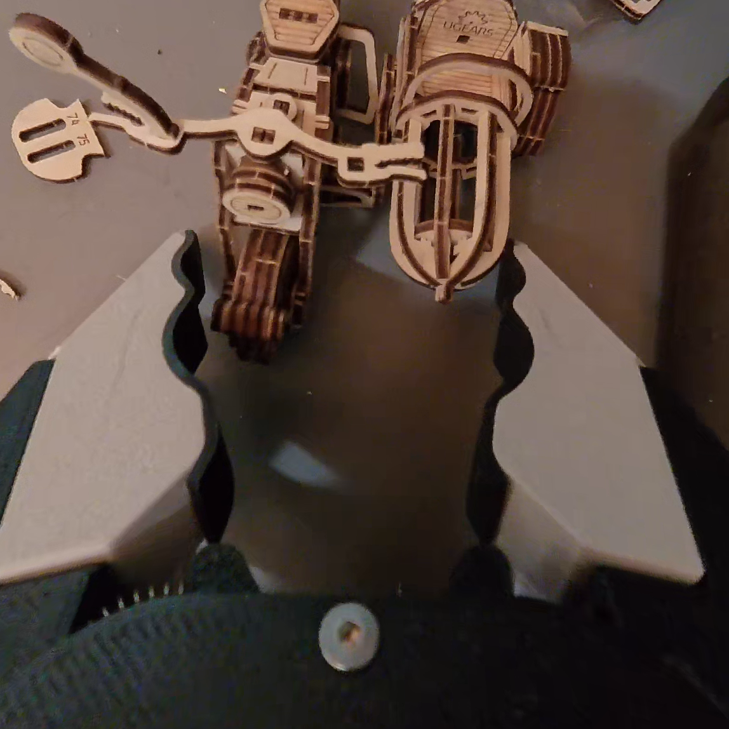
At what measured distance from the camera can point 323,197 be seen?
0.454 ft

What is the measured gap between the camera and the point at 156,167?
0.489ft

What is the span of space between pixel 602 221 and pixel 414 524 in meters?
0.12

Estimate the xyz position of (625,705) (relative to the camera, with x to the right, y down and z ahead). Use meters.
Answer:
(0.023, 0.029, 0.051)

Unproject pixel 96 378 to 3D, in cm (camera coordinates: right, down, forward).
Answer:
(-4.5, 0.1, 8.6)

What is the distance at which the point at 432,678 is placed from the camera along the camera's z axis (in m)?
0.05

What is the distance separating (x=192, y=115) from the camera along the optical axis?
15.2cm

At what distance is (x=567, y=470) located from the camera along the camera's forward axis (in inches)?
2.94

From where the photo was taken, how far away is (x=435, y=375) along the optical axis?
0.514ft

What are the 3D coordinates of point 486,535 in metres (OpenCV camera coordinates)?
(0.018, 0.025, 0.083)

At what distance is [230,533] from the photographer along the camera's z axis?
144 millimetres

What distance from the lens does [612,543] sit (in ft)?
0.22

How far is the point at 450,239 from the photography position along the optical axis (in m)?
0.12

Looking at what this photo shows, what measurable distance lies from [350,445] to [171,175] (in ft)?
0.32

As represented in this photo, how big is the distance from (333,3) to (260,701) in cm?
13.4
